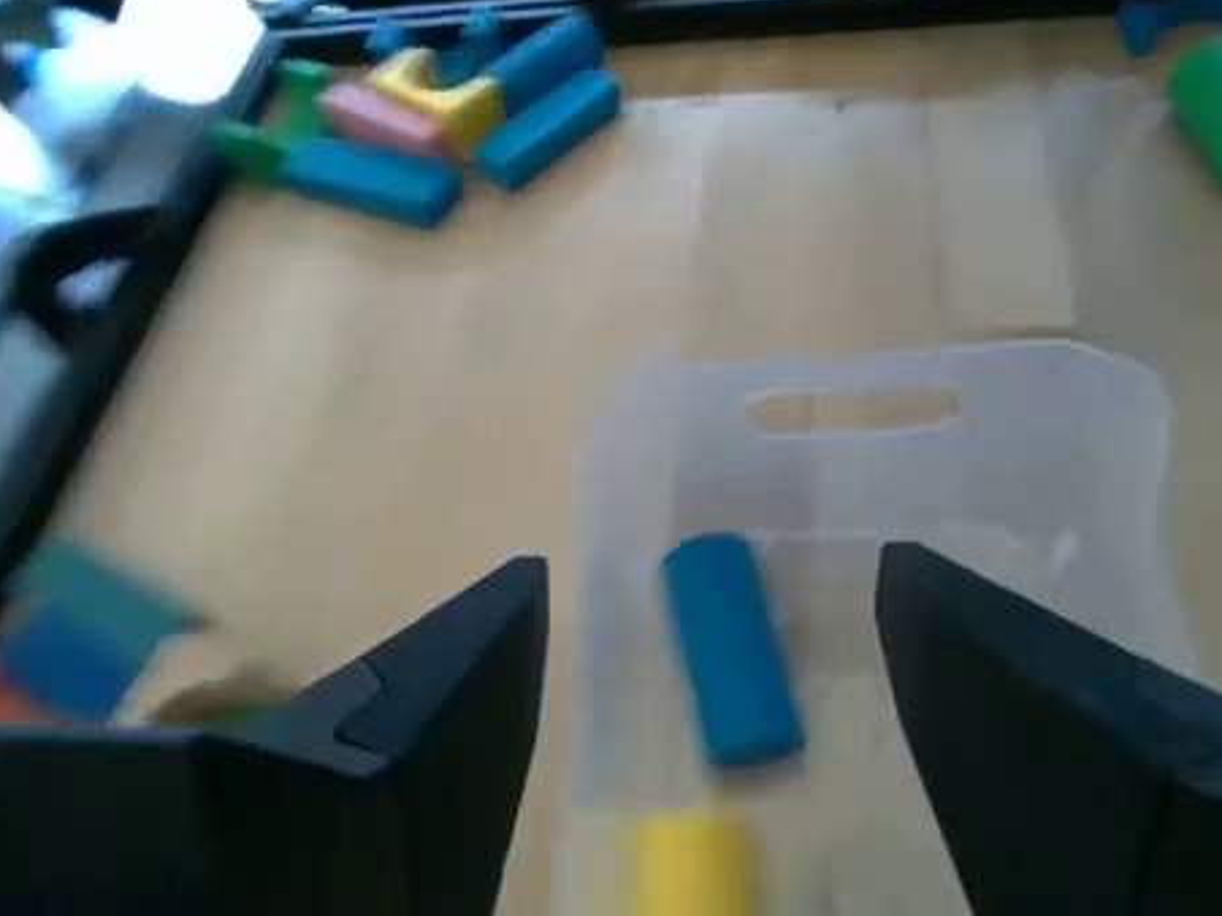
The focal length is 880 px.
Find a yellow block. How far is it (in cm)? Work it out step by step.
Location: (678, 857)
Endpoints: (632, 861), (757, 861)
Apparent span = 757 - 632 = 125 px
Physical span ~ 3.0 cm
Distance = focal length * physical span / apparent span = 880 * 3.0 / 125 = 21.1 cm
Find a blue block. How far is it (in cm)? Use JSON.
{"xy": [735, 649], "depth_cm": 23.7}
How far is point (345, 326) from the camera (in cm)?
37.4
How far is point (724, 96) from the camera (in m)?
0.417
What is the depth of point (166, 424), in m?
0.359
